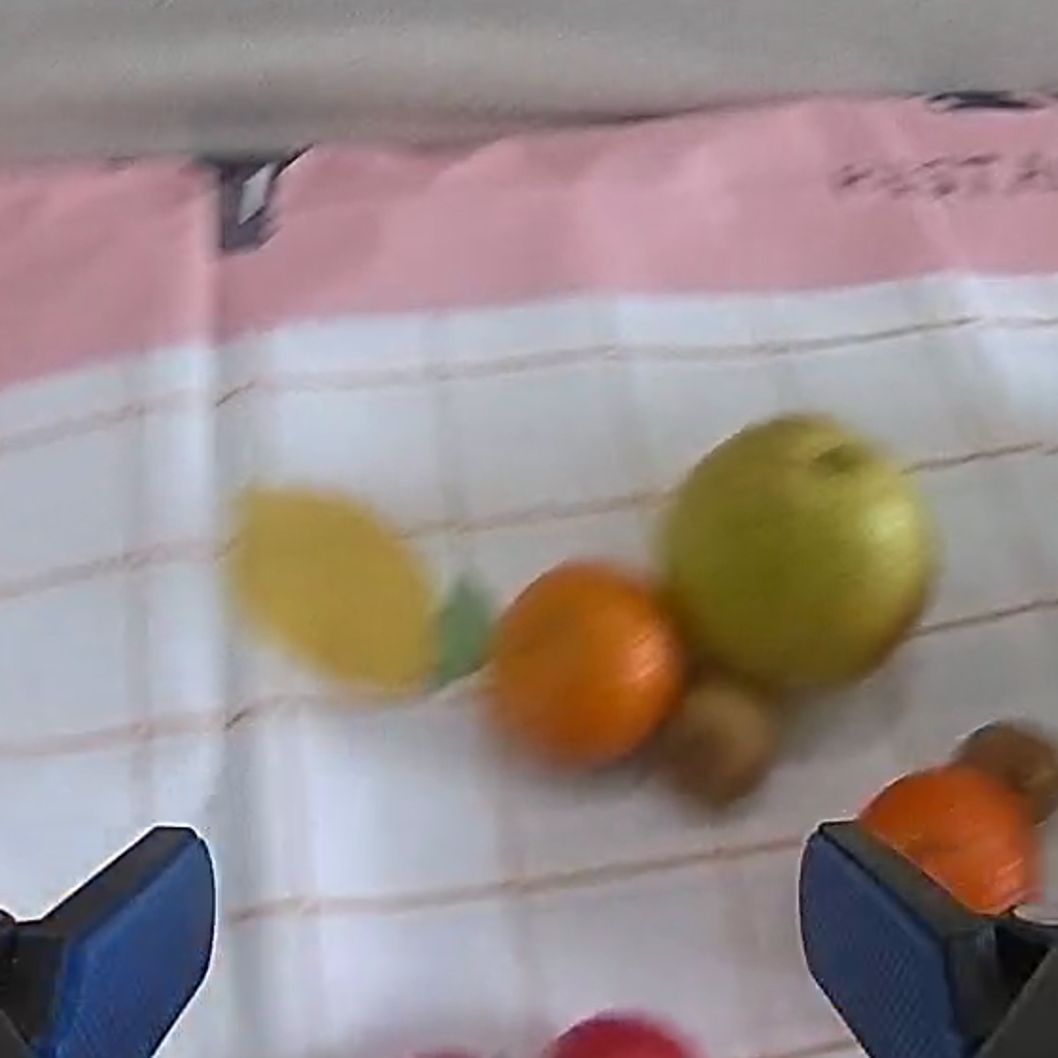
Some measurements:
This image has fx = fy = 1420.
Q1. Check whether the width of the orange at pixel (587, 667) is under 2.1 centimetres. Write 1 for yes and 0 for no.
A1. 0

